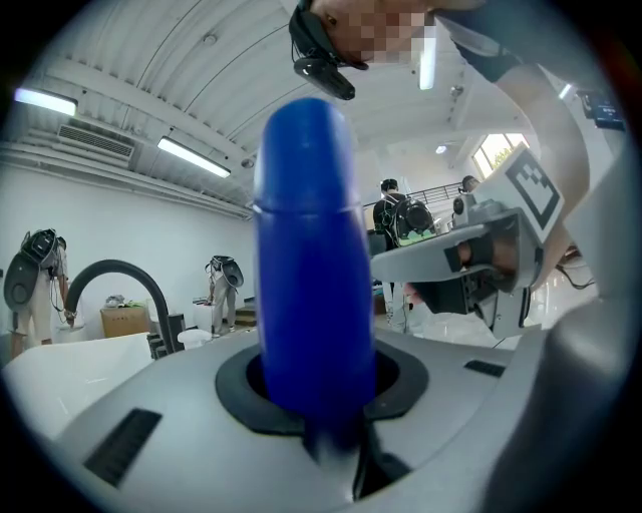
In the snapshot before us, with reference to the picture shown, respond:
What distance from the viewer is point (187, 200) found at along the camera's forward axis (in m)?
2.293

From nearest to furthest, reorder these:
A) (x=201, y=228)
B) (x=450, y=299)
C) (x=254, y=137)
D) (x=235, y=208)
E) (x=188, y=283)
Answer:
(x=450, y=299)
(x=254, y=137)
(x=188, y=283)
(x=201, y=228)
(x=235, y=208)

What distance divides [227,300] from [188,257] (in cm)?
122.0

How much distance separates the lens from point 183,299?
2.136m

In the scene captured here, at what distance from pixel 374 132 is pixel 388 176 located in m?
0.873

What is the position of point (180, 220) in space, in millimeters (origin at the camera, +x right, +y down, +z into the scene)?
(-2686, -588, 2277)

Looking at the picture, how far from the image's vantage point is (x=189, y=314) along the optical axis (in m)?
2.170

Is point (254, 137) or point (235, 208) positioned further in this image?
point (235, 208)

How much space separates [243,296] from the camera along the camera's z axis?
344.6 cm

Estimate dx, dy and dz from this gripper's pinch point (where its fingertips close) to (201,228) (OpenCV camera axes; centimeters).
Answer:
(-250.2, -52.7, 259.0)

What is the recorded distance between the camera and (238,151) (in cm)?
195.5

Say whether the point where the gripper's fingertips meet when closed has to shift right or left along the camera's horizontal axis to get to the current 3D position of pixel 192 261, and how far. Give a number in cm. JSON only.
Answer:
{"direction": "left", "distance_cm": 249.4}

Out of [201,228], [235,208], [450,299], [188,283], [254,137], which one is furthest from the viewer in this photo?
[235,208]

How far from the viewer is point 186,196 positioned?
214.1cm

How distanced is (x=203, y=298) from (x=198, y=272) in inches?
20.75

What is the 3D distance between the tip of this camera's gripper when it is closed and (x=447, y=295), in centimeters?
12.0

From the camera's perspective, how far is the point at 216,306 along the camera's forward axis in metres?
2.074

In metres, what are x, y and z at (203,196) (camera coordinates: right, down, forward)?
(-2.228, -1.047, 2.389)

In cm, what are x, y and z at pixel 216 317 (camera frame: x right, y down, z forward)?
(-167.1, 106.8, 205.8)

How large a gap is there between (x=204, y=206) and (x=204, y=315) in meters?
2.145

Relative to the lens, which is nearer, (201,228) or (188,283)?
(188,283)

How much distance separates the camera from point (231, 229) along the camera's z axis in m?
3.460

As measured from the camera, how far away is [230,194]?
310.4 centimetres

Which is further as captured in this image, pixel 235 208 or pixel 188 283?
pixel 235 208

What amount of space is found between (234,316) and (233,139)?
112.73 inches

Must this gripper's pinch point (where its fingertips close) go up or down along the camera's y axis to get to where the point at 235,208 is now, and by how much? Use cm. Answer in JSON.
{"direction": "up", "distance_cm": 103.4}

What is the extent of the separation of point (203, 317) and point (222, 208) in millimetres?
2294
